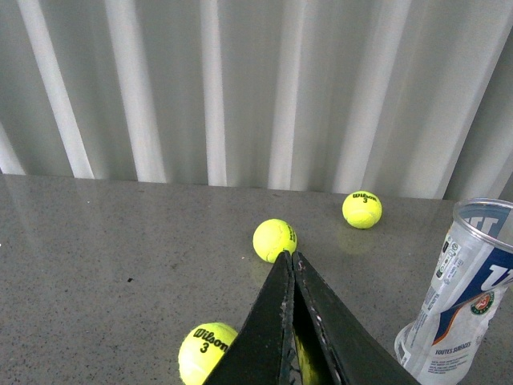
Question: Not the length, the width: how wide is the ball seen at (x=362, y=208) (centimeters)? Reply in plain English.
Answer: In reality, the ball seen at (x=362, y=208) is 6.9 cm wide.

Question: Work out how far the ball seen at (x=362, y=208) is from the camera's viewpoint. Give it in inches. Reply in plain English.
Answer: The range from the camera to the ball seen at (x=362, y=208) is 22.3 in.

